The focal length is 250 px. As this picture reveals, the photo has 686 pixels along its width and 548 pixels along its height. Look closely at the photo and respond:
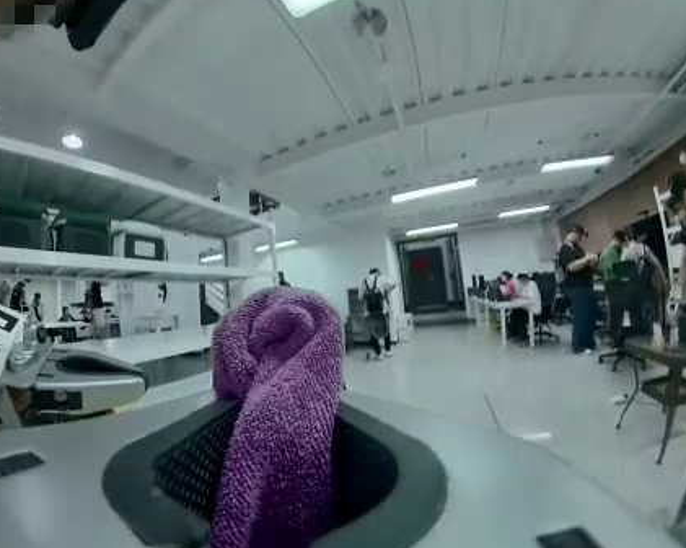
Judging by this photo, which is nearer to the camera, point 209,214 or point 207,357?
point 209,214

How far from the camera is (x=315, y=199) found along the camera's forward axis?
4.248m

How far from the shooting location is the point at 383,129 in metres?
2.305

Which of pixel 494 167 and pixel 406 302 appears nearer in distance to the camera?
pixel 494 167

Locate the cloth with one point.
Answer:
(272, 455)

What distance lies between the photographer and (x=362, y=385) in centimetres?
325.6

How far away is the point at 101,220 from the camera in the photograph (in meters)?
0.819

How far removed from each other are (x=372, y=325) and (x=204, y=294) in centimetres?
306.2

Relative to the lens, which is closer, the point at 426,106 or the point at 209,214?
the point at 209,214

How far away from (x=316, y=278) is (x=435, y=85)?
433.6 cm

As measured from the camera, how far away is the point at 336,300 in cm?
553.9

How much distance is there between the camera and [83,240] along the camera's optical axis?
0.712 metres

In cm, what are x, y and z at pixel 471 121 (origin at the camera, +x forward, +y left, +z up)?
(253.0, -154.8, 168.5)

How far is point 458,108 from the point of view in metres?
2.091

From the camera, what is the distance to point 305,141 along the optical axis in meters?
2.546

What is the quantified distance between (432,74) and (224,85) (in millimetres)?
1760

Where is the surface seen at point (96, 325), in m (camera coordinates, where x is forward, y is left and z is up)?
(3.248, 4.701, -1.089)

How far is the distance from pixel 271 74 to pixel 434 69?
1.355 meters
